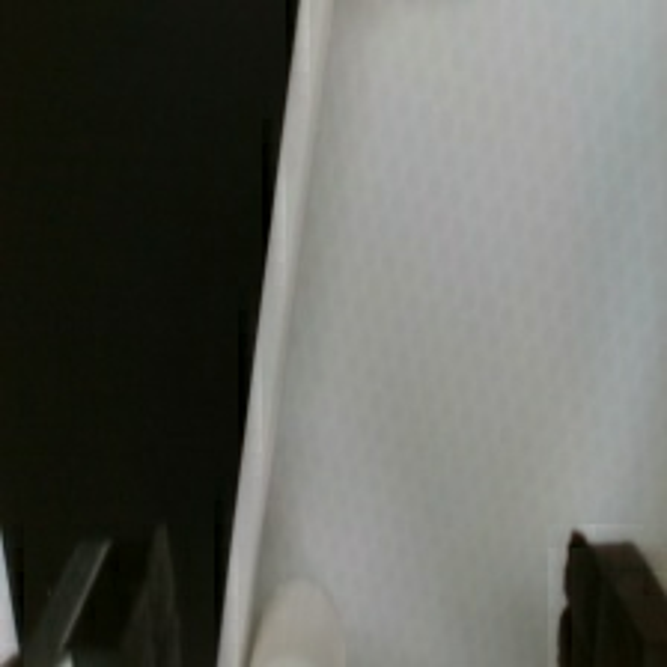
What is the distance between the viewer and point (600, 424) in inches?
6.32

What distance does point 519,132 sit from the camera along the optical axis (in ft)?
0.489

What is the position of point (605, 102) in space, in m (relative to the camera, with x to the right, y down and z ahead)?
(0.083, -0.039, 0.147)

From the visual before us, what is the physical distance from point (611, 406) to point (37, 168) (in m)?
0.201

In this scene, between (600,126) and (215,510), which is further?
(215,510)

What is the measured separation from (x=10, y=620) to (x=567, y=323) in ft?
0.723

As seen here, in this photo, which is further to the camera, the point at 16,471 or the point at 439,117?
the point at 16,471

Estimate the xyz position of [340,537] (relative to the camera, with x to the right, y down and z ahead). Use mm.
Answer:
(1, 43, 170)

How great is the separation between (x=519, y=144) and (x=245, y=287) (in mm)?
94

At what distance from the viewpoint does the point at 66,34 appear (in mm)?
156

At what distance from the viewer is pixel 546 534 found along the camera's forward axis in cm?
16.7

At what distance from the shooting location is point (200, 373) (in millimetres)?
168

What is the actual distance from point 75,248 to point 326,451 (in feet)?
0.316

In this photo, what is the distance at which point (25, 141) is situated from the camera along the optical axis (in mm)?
161

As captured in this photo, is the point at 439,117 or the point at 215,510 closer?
the point at 439,117

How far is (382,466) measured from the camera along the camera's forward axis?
0.166m

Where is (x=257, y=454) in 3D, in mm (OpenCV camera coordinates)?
(-24, 21, 142)

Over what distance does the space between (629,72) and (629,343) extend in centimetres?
4.9

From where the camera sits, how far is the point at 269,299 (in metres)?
0.137

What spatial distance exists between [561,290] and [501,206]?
2.6cm

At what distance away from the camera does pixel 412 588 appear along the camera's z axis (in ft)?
0.565
